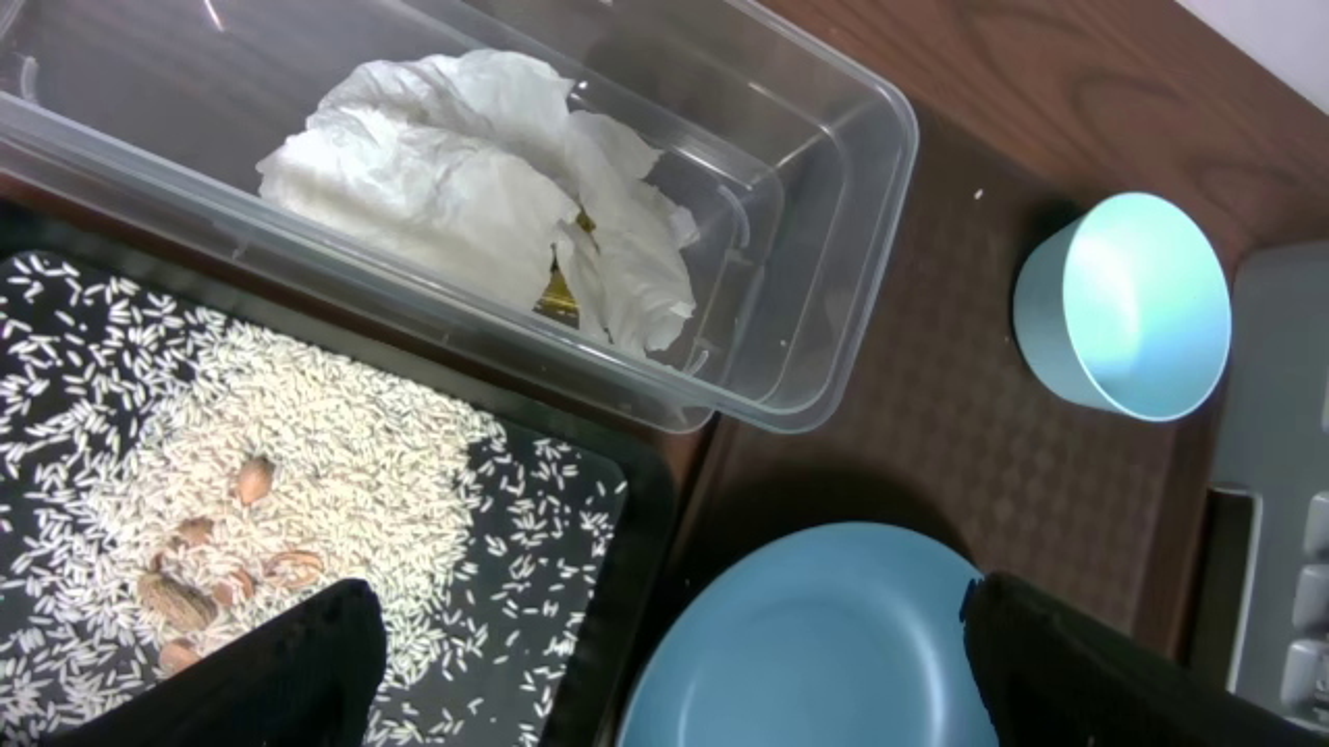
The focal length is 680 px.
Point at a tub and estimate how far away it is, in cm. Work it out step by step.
Location: (833, 229)
Edge pixels: (111, 216), (900, 216)
Size in pixels = 900 - 111 = 789 px
Real size ≈ 29.1 cm
Distance from the camera = focal length × real size / size in pixels = 680 × 29.1 / 789 = 25.1 cm
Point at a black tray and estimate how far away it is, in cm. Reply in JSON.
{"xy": [613, 488], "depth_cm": 29.7}
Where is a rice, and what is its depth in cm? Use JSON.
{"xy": [312, 457], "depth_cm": 26.1}
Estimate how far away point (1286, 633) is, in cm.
34.8
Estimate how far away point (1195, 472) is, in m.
0.41
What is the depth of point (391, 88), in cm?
25.0
